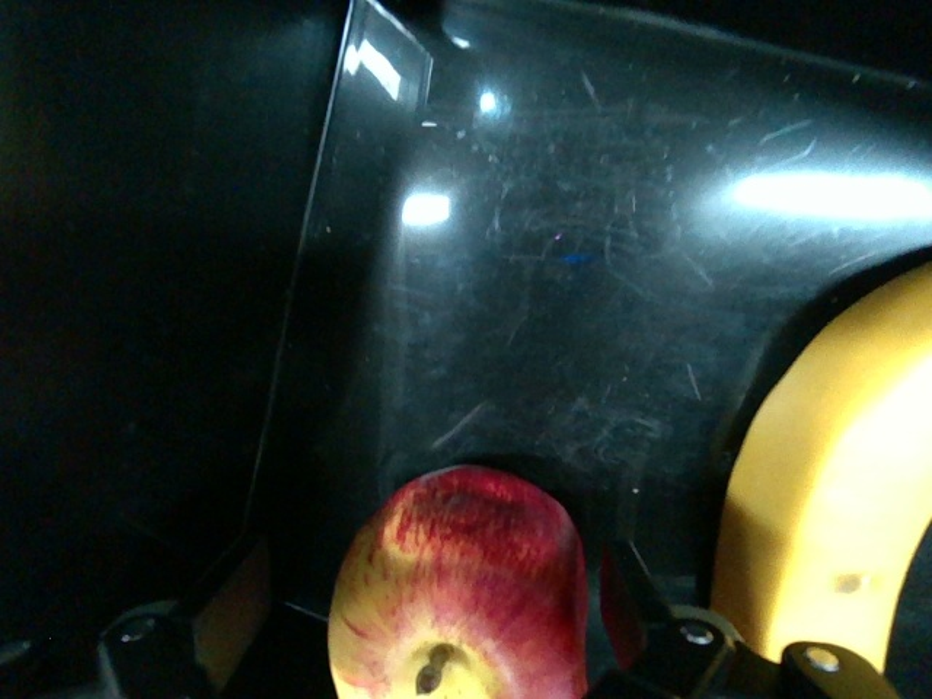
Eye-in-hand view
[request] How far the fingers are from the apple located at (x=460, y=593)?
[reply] About 4.3 centimeters.
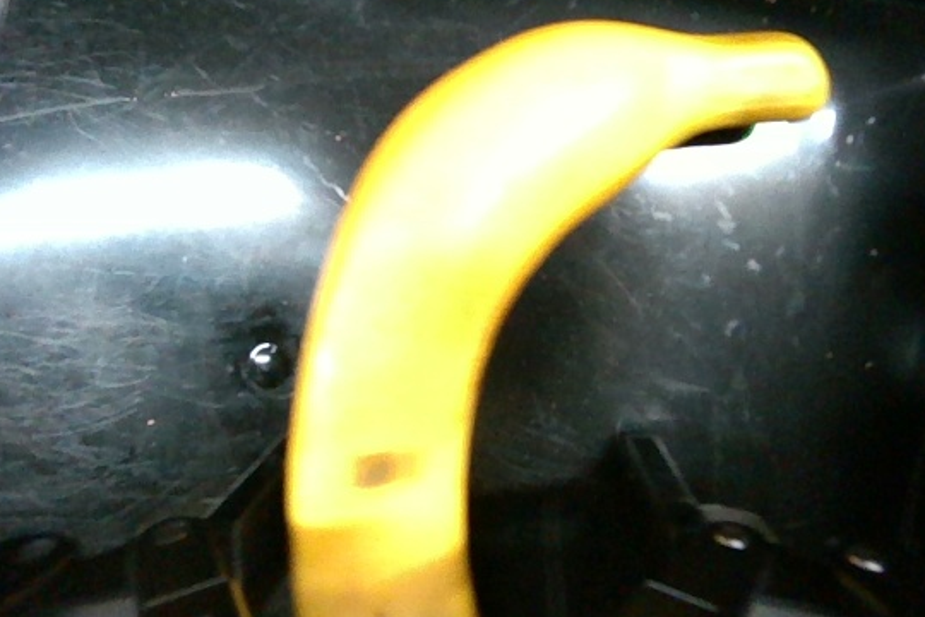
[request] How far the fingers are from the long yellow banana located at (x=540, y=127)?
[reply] About 9.3 centimeters.
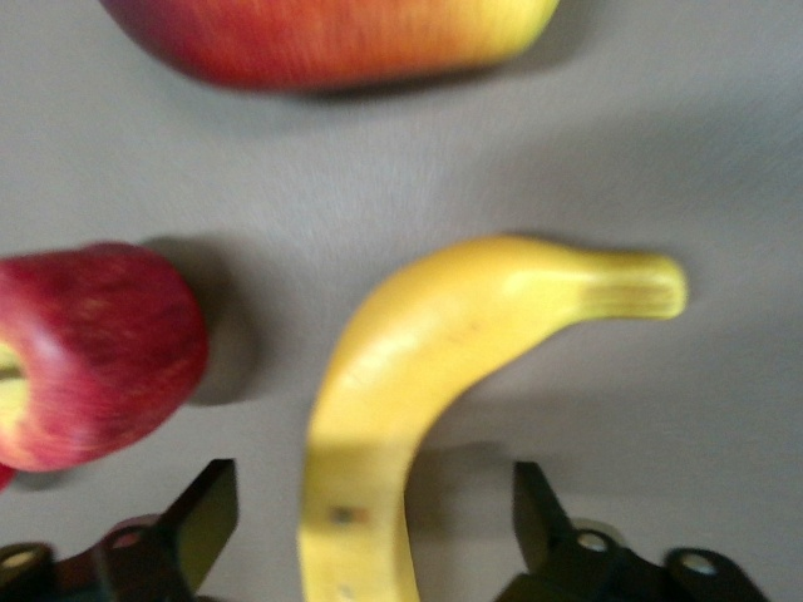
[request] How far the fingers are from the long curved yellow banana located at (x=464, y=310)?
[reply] About 7.8 centimeters.
